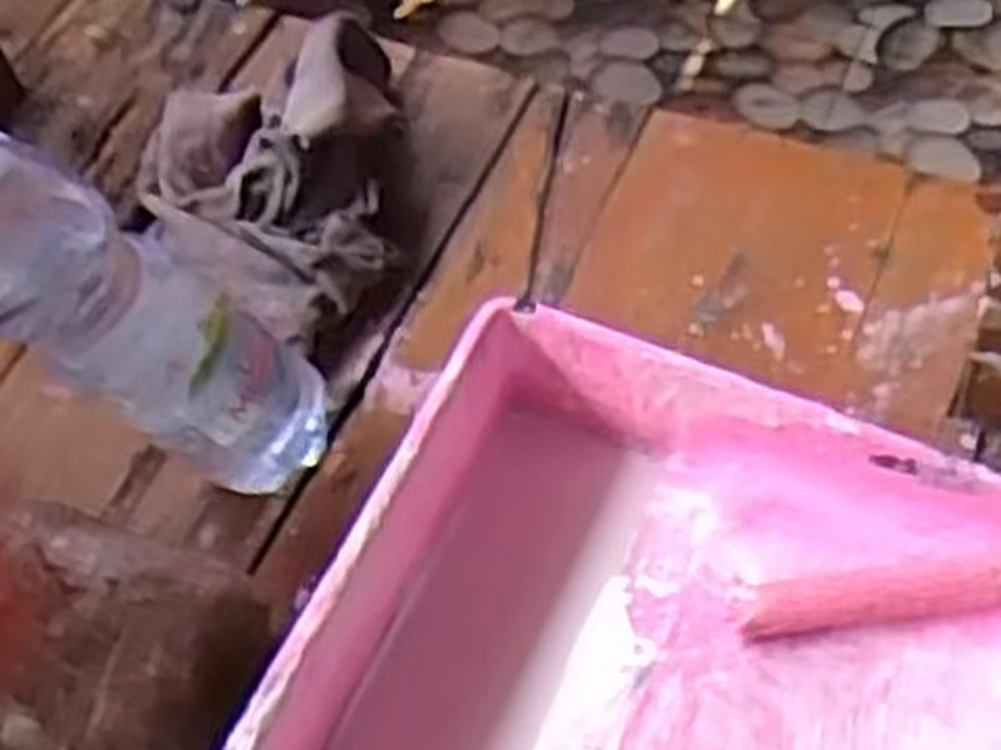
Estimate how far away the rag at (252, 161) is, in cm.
71.4
